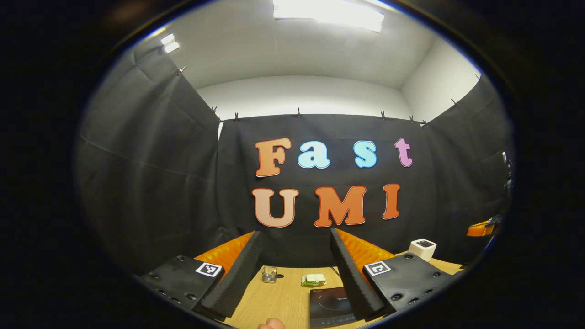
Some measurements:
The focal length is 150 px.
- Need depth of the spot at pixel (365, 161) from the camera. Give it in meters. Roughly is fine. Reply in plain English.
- The spot at pixel (365, 161) appears at a camera distance of 0.93 meters.
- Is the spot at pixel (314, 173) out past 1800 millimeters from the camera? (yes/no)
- No.
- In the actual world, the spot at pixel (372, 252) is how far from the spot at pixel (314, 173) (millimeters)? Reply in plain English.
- Taking depth into account, the spot at pixel (372, 252) and the spot at pixel (314, 173) are 870 millimeters apart.
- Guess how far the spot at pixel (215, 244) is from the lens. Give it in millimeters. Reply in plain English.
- The spot at pixel (215, 244) appears at a camera distance of 762 millimeters.
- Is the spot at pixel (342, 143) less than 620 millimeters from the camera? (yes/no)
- No.
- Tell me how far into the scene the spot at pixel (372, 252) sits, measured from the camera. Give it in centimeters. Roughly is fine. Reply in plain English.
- The spot at pixel (372, 252) has a depth from the camera of 8 centimeters.
